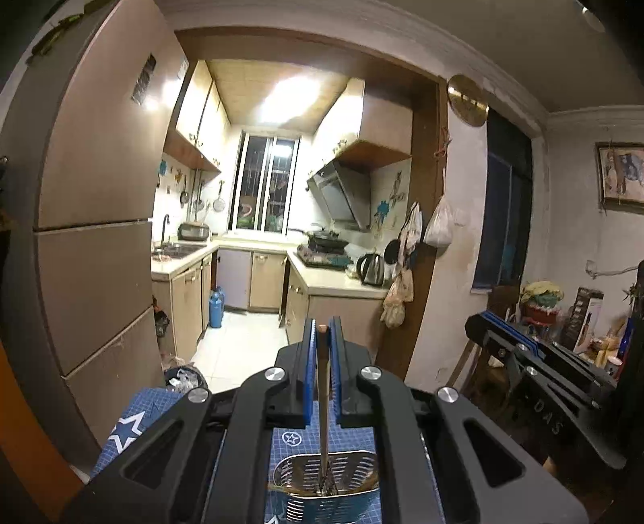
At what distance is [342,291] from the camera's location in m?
1.433

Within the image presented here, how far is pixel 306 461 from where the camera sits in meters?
0.256

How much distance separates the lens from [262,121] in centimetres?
265.6

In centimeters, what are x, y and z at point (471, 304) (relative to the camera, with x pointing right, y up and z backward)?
(94.4, -24.1, -136.6)

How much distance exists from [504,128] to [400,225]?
4.165ft

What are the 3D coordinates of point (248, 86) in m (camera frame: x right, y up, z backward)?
(-0.696, 1.659, -1.759)

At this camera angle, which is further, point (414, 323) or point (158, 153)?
point (414, 323)

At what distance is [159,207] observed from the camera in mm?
1891

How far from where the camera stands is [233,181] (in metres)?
2.934

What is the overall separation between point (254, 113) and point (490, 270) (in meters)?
2.837

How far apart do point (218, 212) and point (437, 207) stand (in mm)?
2650

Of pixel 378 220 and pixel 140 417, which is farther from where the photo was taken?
pixel 378 220

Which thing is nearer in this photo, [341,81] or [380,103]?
[380,103]

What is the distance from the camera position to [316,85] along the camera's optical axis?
1.705m

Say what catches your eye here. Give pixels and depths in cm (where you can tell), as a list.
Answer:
- cluttered shelf [580, 323]
- brown wooden chopstick [322, 395]
- blue grid mat [288, 439]: 41.7 cm
- perforated metal utensil holder [310, 510]

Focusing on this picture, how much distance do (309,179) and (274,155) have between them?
67.7cm

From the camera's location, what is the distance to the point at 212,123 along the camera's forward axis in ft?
6.185

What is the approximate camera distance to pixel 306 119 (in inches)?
99.64
